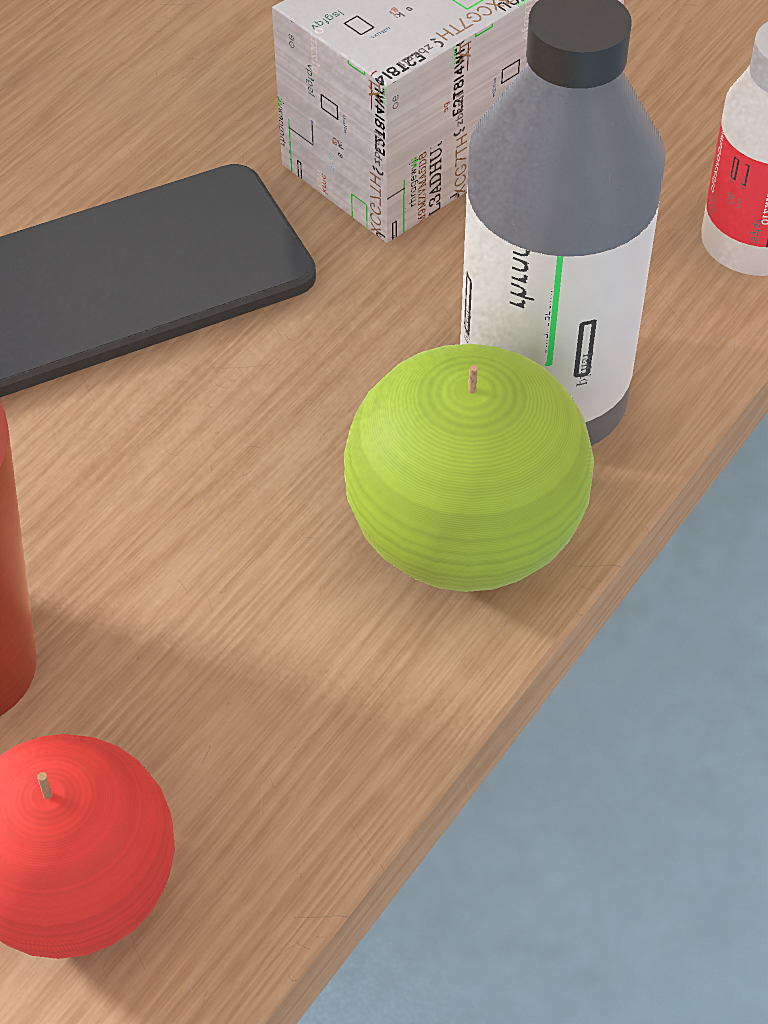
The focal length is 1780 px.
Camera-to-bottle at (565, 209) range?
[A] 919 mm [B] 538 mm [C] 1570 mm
B
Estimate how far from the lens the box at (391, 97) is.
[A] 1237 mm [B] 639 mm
B
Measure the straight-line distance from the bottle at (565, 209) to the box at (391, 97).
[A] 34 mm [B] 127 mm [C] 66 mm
B
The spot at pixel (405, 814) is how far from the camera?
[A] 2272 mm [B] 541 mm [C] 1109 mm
B
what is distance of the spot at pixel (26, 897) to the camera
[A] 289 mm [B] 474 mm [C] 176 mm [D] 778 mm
B
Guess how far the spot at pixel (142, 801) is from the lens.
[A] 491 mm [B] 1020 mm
A
